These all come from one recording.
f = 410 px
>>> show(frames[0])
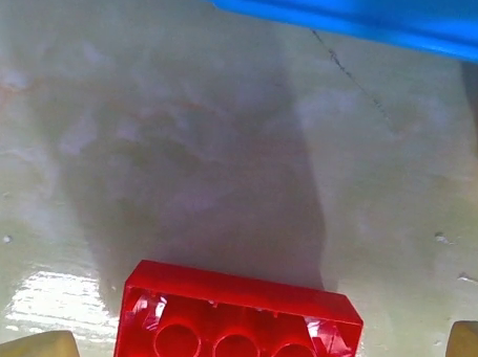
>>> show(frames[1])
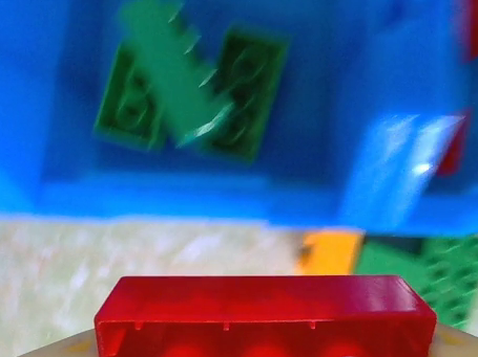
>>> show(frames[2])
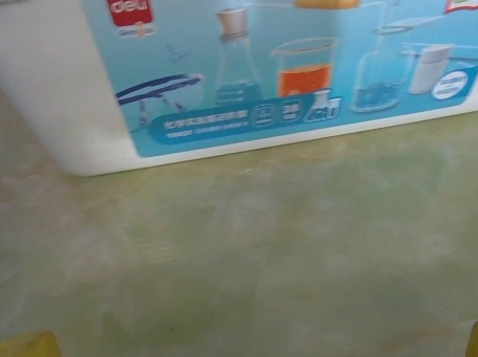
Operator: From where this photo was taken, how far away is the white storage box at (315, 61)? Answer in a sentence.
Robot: From where the picture was taken, the white storage box at (315, 61) is about 18.6 centimeters away.
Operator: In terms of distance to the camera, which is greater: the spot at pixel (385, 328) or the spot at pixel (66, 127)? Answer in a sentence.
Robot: Of the spot at pixel (385, 328) and the spot at pixel (66, 127), the camera is farther from the spot at pixel (66, 127).
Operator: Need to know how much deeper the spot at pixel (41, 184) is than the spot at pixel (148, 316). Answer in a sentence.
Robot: The camera's distance to the spot at pixel (41, 184) is greater than its distance to the spot at pixel (148, 316) by 5.8 centimeters.
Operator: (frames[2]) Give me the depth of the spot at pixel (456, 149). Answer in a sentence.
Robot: The depth of the spot at pixel (456, 149) is 22.5 centimeters.
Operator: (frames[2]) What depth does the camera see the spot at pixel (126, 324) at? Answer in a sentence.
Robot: The spot at pixel (126, 324) appears at a camera distance of 17.0 centimeters.
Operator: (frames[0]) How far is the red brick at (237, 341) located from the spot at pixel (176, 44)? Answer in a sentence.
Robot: Between the red brick at (237, 341) and the spot at pixel (176, 44), the distance is 8.6 centimeters.
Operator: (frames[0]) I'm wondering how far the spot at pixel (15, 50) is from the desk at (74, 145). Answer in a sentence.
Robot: A straight line from the desk at (74, 145) to the spot at pixel (15, 50) would be 3.2 centimeters long.
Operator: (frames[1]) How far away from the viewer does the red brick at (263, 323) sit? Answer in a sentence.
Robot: The red brick at (263, 323) is at a depth of 7.0 centimeters.
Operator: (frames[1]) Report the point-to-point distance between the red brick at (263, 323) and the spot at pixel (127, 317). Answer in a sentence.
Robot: The estimated distance from the spot at pixel (127, 317) to the red brick at (263, 323) is 2.3 centimeters.
